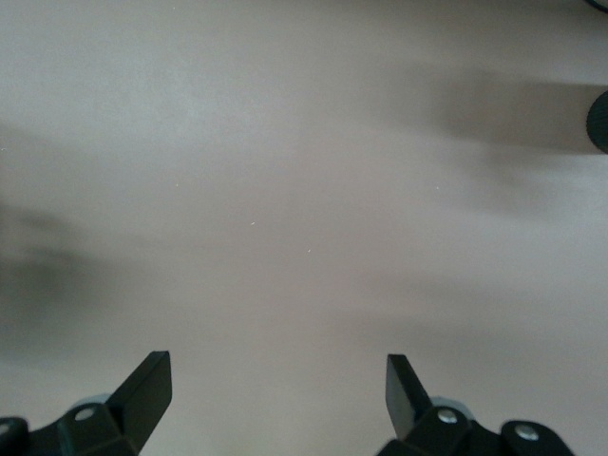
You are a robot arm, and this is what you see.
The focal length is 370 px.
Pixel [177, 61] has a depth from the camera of 541 millimeters.
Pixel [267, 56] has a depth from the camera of 535 millimeters.
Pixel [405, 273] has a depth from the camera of 571 millimeters.
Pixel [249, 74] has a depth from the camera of 540 millimeters.
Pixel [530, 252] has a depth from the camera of 558 millimeters.
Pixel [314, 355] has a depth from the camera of 596 millimeters.
